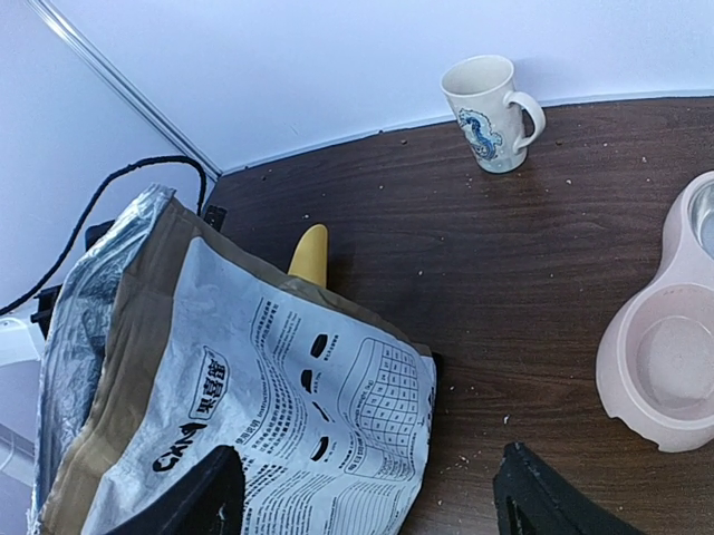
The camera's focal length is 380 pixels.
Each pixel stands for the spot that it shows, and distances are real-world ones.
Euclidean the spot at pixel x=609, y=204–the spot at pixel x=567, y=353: 19.2 cm
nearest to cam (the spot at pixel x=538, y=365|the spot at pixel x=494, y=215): The spot at pixel x=538, y=365
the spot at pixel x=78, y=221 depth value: 62.5 cm
